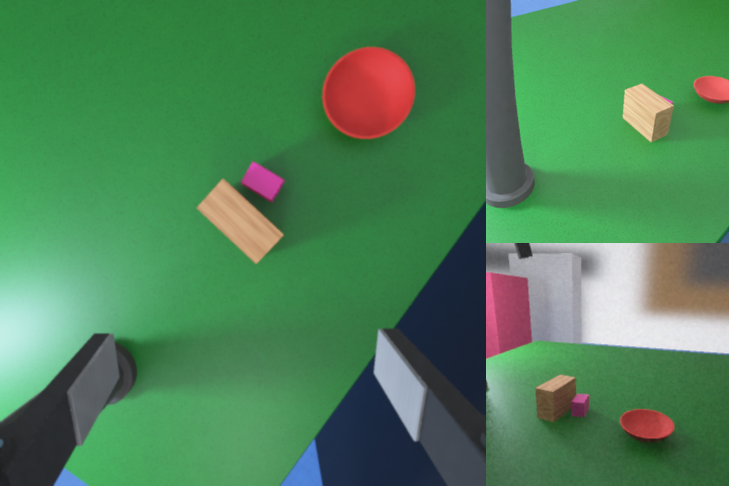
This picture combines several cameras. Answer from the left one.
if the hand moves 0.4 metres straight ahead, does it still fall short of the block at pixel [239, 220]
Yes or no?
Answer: no
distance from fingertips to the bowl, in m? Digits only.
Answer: 0.420
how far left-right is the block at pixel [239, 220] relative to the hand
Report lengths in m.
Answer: left 0.004
